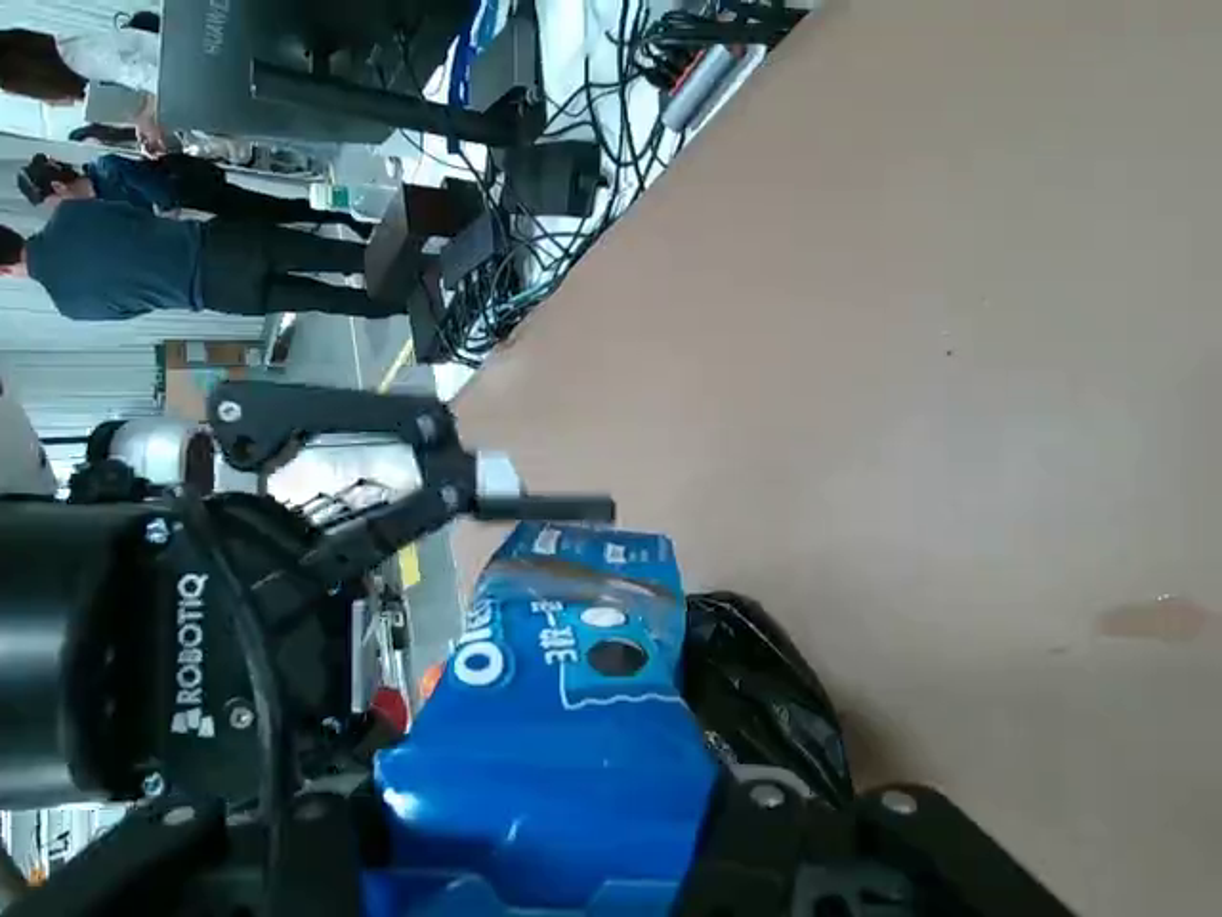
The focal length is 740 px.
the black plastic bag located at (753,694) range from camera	566 millimetres.
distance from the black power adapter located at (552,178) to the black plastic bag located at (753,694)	631 millimetres.
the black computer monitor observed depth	862 millimetres.
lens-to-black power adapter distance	881 millimetres.
